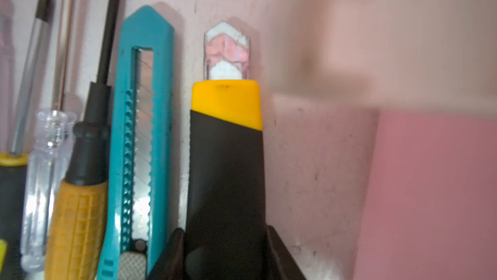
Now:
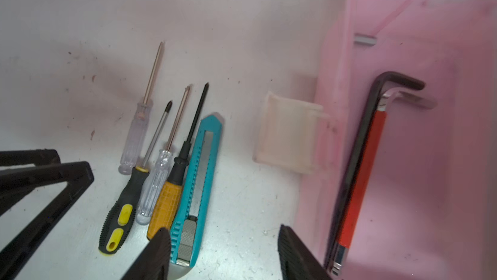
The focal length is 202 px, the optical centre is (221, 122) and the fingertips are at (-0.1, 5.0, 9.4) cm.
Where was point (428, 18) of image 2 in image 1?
out of view
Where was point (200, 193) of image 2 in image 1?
[145, 189]
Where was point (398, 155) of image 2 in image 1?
out of view
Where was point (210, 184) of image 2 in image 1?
[164, 165]
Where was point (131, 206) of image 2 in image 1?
[0, 242]
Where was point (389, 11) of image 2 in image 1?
out of view
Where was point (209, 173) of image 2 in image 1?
[158, 144]
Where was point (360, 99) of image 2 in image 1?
out of view
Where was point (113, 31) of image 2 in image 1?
out of view
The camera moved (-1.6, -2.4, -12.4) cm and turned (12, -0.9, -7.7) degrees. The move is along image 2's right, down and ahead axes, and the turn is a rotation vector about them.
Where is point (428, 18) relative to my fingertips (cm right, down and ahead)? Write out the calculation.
Same point in image 1: out of view, so can't triangulate
Depth: about 18.2 cm
Right of the camera: about 18.8 cm
Down from the camera: about -8.8 cm
From the fingertips = (right, down, depth) - fingertips = (18.8, -8.8, 18.2) - (-0.1, 5.0, 9.4) = (18.9, -13.8, 8.8) cm
Between the fingers? no
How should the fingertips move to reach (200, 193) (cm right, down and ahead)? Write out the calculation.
Same point in image 1: (145, 189)
Lens distortion: small
Corrected for the turn = (145, 189) rotated by (-12, 0.9, 7.7) degrees = (130, 227)
Disparity in x = 130 - 200 = -70 px
Pixels from centre = 130 - 221 = -91 px
Depth = (focal length * move right - pixels from centre * move ahead) / disparity = (202 * (-1.6) - (-91) * (-12.4)) / (-70) = (-323.2 - 1128.4) / (-70) = -1451.6 / (-70) = 20.7 cm
Right of the camera: about -2.1 cm
Down from the camera: about 6.8 cm
From the fingertips = (right, down, depth) - fingertips = (-2.1, 6.8, 20.7) - (-0.1, 5.0, 9.4) = (-2.0, 1.8, 11.3) cm
Between the fingers? no
